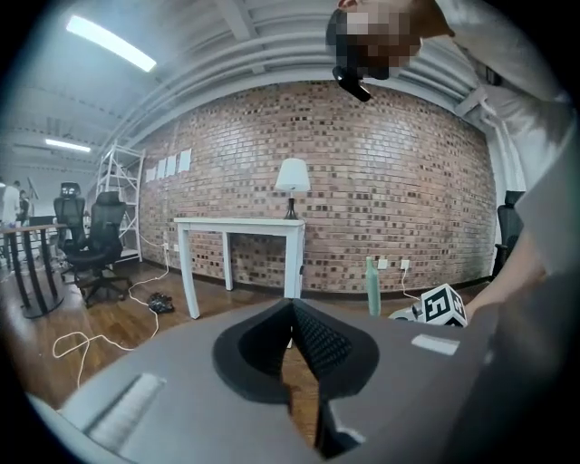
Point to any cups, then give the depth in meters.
not in the image

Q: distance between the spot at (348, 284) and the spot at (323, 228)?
0.590 metres

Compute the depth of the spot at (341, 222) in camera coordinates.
1.168 metres

